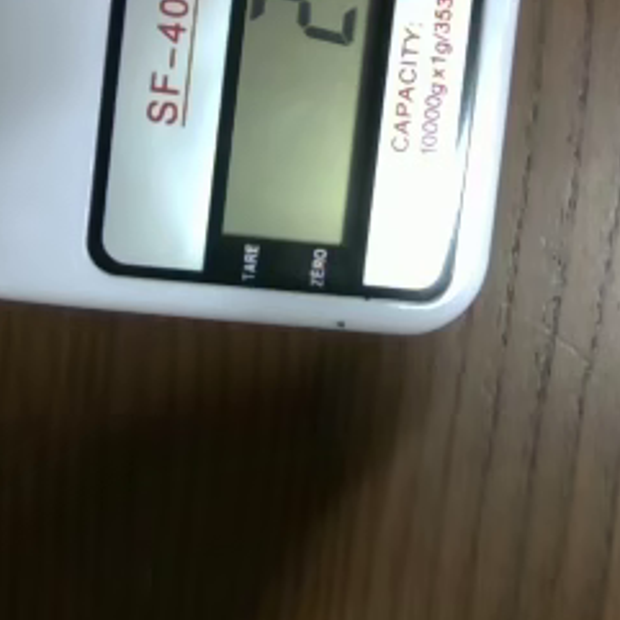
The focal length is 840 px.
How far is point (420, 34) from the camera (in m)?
0.131
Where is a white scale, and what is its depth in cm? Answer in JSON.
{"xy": [171, 127], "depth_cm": 12.5}
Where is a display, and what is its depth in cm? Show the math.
Location: (307, 11)
Opposite edges: (239, 62), (362, 75)
Size in the image = sqrt((362 - 239)**2 + (75 - 62)**2) = 124 px
True size ~ 1.9 cm
Depth = focal length * true size / size in the image = 840 * 1.9 / 124 = 12.9 cm
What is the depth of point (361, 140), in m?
0.130
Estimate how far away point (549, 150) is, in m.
0.150
